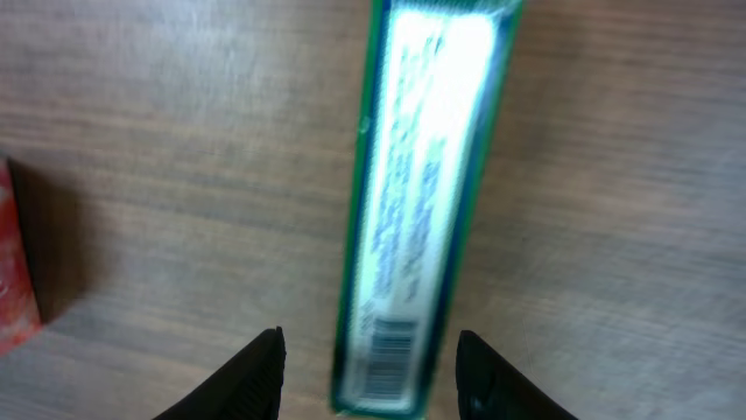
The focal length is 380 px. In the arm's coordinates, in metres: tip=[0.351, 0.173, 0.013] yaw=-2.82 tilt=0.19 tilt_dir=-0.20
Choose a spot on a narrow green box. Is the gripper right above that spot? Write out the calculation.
Narrow green box: at (441, 41)
Where the gripper would land: (368, 347)
Error right in the picture ~ 0.014 m
Error up in the picture ~ 0.069 m
Picture right, in the arm's axes = (cos(yaw), sin(yaw)) = (cos(-2.82), sin(-2.82)) = (-0.949, -0.316)
Picture up, in the arm's axes = (-sin(yaw), cos(yaw)) = (0.316, -0.949)
Move = error right * picture right + error up * picture up = 0.014 * (-0.949, -0.316) + 0.069 * (0.316, -0.949) = (0.009, -0.070) m
New position = tip + move = (0.351, 0.173) + (0.009, -0.070) = (0.360, 0.103) m
Length of the move = sqrt(0.009**2 + (-0.070)**2) = 0.071 m
Lined up (within 0.02 m)? 0.071 >= 0.02, so no
